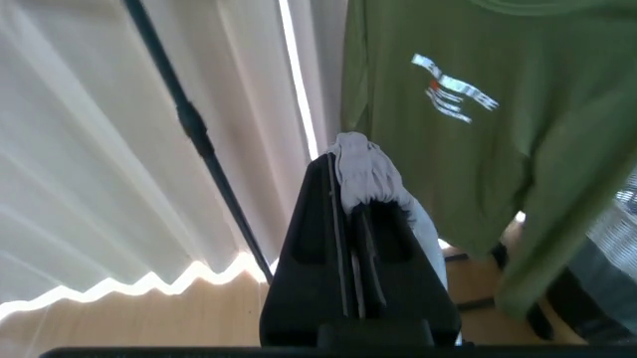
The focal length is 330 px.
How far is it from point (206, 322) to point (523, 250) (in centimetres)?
95.7

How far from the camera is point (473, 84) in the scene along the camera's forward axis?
1.527ft

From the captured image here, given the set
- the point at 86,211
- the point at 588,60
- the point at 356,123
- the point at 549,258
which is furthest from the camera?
the point at 86,211

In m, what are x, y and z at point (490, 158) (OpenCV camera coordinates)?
(0.285, -0.032, 0.510)

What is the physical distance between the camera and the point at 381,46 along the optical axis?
1.784 ft

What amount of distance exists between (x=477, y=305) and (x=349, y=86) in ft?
2.622

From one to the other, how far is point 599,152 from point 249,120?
2.075 feet

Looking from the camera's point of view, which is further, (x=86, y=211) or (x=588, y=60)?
(x=86, y=211)

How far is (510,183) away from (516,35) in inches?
8.86

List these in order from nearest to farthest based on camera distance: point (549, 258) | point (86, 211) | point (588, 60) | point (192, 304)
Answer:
point (588, 60) < point (549, 258) < point (86, 211) < point (192, 304)

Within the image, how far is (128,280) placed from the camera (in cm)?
119.3

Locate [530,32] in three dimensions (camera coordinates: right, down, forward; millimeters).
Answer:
(256, -171, 372)

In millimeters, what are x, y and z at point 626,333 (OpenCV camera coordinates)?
(766, 376, 771)

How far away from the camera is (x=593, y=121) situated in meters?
0.366

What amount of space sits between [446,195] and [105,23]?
684 mm

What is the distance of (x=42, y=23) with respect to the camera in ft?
1.702

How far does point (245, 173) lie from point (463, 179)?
522 millimetres

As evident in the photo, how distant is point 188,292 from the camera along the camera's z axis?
1151mm

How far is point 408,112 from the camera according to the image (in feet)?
1.960

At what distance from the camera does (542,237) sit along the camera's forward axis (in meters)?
0.513

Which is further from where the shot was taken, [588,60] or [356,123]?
[356,123]

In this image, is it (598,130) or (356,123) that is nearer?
(598,130)

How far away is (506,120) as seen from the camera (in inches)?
17.82
